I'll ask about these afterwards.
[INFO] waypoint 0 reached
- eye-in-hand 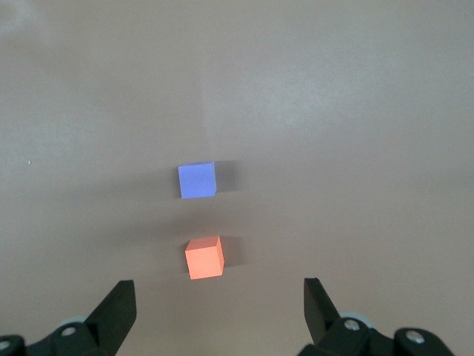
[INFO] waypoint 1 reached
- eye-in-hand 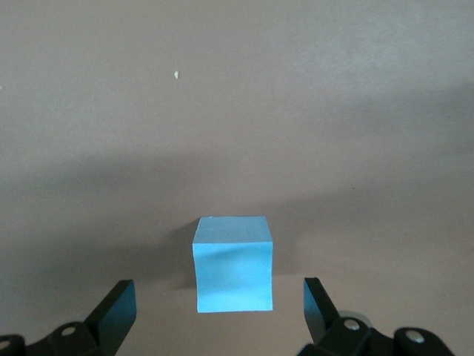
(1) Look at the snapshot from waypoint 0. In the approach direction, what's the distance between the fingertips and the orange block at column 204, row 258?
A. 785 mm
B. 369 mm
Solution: B
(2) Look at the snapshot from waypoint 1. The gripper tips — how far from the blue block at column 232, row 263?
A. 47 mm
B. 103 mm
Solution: A
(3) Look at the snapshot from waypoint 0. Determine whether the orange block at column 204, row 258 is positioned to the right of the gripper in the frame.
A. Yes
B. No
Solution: B
